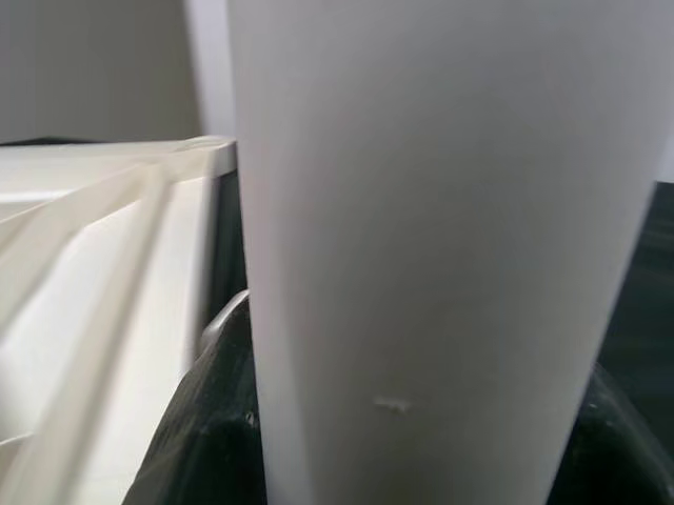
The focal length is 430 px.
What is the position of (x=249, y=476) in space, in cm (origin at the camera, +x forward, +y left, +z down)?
(5.9, 1.2, 3.2)

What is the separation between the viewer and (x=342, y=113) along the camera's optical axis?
4.8cm

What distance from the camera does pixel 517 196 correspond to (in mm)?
49

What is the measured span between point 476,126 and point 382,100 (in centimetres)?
1.1

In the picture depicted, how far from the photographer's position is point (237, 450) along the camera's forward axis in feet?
0.187

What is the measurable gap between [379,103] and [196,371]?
45mm

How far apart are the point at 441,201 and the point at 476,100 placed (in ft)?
0.038

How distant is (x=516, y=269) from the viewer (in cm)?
5.2

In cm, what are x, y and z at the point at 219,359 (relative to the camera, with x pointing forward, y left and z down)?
(6.2, 1.7, 1.6)

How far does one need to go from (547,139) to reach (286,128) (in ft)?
0.097

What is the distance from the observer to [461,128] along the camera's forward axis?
0.047m

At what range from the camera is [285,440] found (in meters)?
0.059

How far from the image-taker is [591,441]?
2.34 inches

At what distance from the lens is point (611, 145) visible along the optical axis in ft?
0.160

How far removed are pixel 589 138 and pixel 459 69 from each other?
0.017 meters

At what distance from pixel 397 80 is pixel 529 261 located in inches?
1.06

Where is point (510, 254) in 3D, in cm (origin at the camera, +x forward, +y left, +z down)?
(5.2, -2.1, 0.1)

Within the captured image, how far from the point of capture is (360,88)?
0.046 meters
